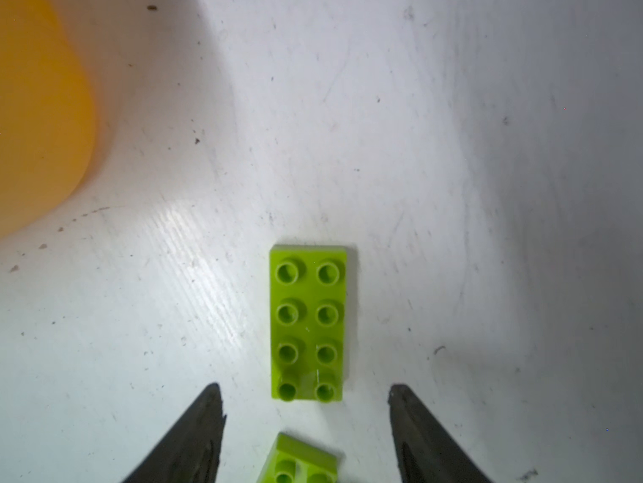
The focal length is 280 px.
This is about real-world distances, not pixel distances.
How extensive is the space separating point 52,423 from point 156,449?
0.131 m

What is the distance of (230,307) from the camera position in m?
0.130

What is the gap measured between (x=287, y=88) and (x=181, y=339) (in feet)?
0.380

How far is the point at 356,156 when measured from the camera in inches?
4.74

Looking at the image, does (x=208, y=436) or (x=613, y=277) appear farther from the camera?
(x=613, y=277)

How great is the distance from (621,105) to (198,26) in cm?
17.0

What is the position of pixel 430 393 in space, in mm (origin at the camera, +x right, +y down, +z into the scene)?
(51, 67, 142)

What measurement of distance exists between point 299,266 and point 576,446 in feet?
0.524

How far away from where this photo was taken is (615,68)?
0.120 metres

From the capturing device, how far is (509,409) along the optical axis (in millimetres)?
145

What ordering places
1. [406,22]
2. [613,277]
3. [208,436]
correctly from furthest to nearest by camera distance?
1. [613,277]
2. [406,22]
3. [208,436]

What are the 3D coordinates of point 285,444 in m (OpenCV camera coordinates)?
(-0.018, 0.092, 0.138)

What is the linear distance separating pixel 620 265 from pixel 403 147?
0.106m

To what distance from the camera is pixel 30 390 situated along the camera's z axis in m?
0.133

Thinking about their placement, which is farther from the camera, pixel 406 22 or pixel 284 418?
pixel 284 418

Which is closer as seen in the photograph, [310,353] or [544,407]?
[310,353]

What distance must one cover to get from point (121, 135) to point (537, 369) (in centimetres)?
21.1

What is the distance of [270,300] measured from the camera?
0.119 meters

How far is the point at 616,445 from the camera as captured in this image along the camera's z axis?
151 millimetres

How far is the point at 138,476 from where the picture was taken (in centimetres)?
5.8

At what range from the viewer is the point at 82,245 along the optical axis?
12.1 centimetres

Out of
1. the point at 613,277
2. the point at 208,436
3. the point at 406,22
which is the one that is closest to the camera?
the point at 208,436

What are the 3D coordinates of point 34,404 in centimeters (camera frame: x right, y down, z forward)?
(-14.8, 7.8, 13.5)
